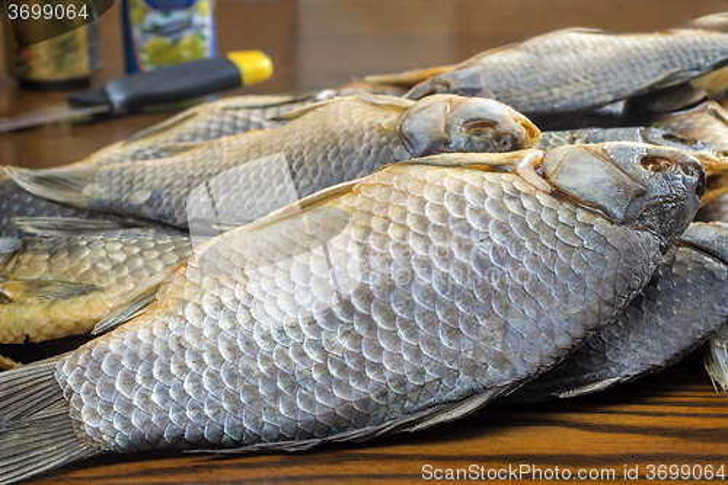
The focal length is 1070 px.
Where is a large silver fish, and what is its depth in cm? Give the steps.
Position in the image: (286, 156)
Endpoints: (24, 187), (521, 117)
Apparent size = sqrt((521 - 24)^2 + (187 - 117)^2) = 502 px
True size ≈ 18.4 cm
Depth = focal length * true size / apparent size = 1070 * 18.4 / 502 = 39.2 cm
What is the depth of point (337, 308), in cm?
32.6
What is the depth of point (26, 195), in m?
0.42
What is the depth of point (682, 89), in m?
0.45
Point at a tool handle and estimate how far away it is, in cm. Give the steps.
Position in the image: (178, 82)
Endpoints: (72, 104), (271, 63)
Apparent size = sqrt((271 - 72)^2 + (104 - 63)^2) = 203 px
True size ≈ 11.5 cm
Depth = focal length * true size / apparent size = 1070 * 11.5 / 203 = 60.6 cm
